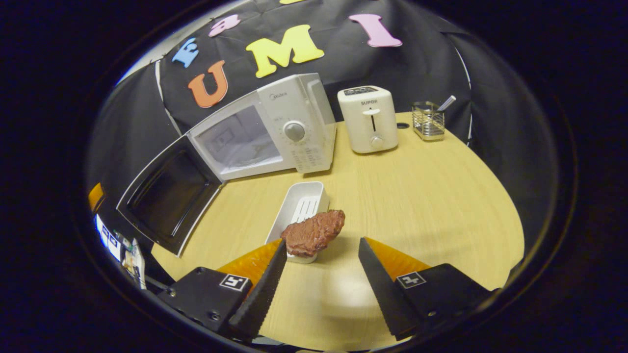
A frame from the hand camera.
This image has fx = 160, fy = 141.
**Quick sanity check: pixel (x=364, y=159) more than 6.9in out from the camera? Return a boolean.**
True

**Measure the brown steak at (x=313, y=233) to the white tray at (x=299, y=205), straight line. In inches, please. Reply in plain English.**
Somewhere around 5.0in.

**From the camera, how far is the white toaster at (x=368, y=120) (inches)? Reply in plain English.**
It's roughly 12.1in from the lens.

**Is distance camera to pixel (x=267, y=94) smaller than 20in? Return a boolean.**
True

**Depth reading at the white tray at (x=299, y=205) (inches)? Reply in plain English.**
I'd say 11.7in.

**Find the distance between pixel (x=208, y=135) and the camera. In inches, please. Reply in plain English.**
Roughly 14.8in from the viewpoint.

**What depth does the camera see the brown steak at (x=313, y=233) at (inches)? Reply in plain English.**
Its depth is about 6.9in.

